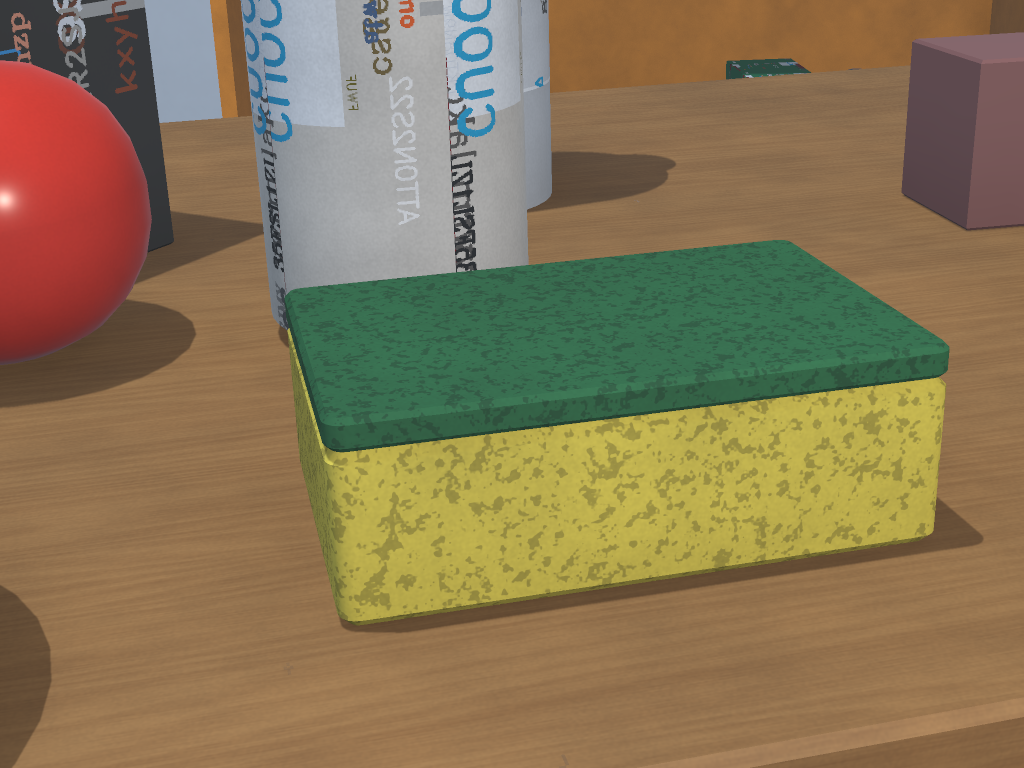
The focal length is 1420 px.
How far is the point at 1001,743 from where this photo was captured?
215mm

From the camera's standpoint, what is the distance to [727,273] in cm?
28.8

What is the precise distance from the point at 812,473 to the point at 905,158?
0.265 meters

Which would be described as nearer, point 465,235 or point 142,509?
point 142,509

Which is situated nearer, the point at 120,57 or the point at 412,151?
the point at 412,151

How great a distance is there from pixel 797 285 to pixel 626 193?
230 millimetres

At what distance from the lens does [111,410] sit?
33.2 centimetres

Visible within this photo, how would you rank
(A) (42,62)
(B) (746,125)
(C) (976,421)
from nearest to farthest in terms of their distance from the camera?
1. (C) (976,421)
2. (A) (42,62)
3. (B) (746,125)

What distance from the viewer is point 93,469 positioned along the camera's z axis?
0.302 metres

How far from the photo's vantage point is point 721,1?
155.4cm

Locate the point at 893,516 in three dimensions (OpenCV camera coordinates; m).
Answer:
(0.068, 0.024, 0.255)

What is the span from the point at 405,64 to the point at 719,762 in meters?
0.183

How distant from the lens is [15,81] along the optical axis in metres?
0.336

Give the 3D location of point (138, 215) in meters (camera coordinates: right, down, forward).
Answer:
(-0.093, -0.042, 0.353)

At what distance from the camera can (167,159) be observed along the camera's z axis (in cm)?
57.8

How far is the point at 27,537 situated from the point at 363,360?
7.9 cm

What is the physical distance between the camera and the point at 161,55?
312.5 cm
